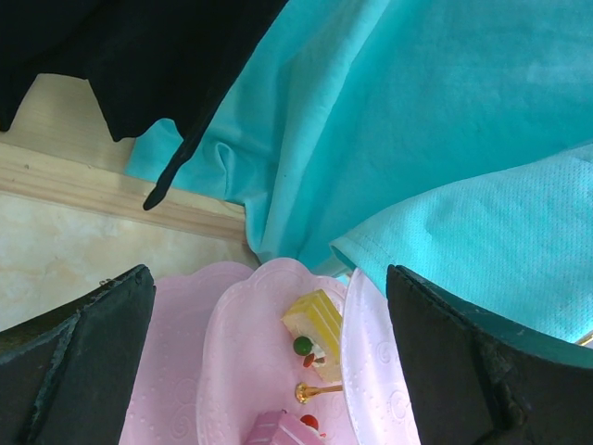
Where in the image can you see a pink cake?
(284,431)

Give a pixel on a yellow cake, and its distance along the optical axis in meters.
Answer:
(316, 320), 0.299 meters

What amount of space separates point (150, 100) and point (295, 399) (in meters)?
0.248

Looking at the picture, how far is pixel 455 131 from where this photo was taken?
0.859 feet

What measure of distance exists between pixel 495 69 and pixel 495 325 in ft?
0.659

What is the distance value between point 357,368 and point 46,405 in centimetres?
15.5

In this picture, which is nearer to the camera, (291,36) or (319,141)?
(319,141)

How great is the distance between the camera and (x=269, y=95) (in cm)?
45.6

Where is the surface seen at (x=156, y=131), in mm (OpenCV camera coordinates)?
(-153, -99, 424)

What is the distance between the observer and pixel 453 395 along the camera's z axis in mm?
97

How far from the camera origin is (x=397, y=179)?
30.5 centimetres

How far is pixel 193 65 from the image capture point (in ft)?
0.891

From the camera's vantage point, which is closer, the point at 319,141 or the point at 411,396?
the point at 411,396

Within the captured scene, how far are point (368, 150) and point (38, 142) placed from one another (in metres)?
0.293

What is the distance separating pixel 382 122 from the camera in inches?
12.35

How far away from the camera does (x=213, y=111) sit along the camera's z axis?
231 millimetres

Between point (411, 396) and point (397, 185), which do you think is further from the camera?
point (397, 185)

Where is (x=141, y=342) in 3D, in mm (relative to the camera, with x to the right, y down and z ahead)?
(-53, 41, 132)

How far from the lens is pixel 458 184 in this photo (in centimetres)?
20.8
